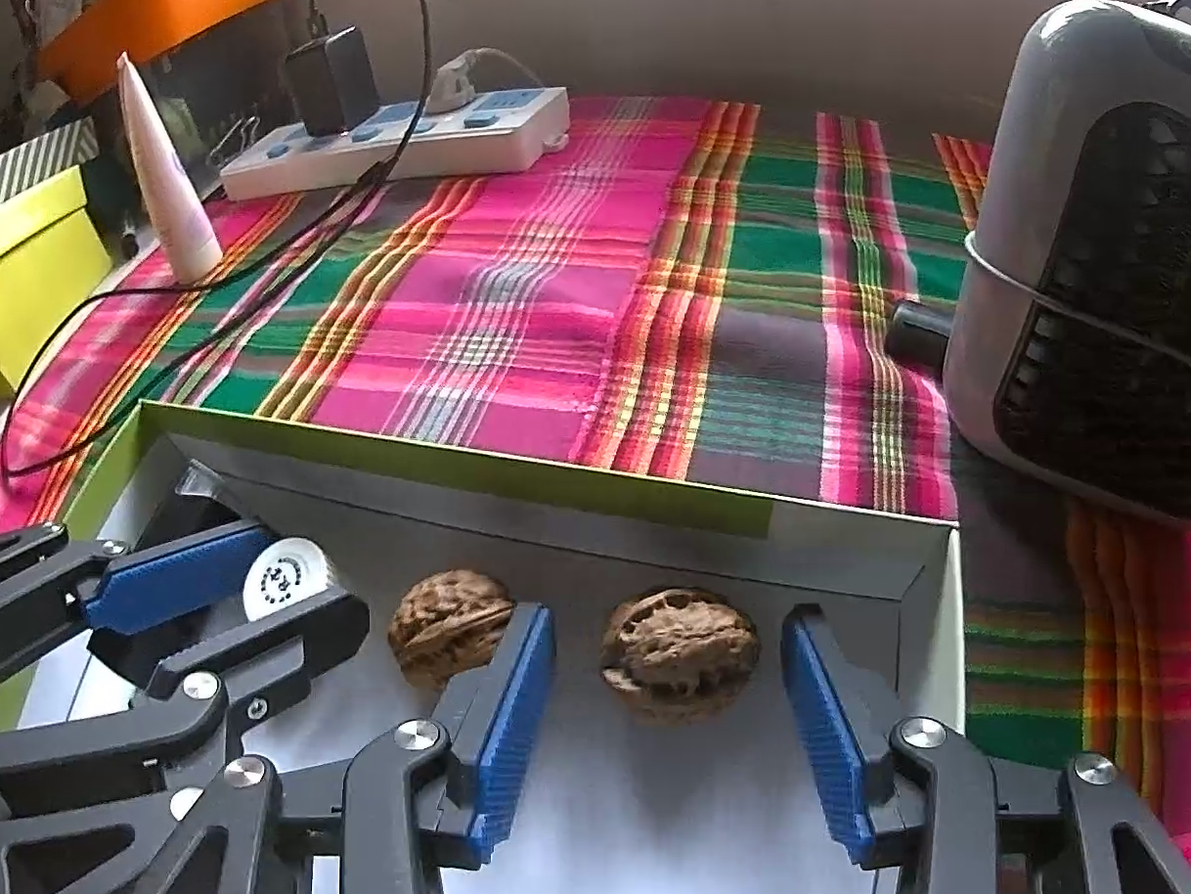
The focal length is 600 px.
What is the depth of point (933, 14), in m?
0.297
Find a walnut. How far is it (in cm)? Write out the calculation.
Position in the image: (680, 653)
Edge pixels: (601, 668), (755, 627)
Size in pixels = √((755 - 601)² + (668 - 627)²) = 159 px
True size ≈ 3.0 cm
Distance from the camera = focal length × true size / size in pixels = 600 × 3.0 / 159 = 11.3 cm
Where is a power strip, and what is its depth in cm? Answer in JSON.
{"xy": [447, 151], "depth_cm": 27.4}
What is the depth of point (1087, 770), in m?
0.061
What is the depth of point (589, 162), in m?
0.283
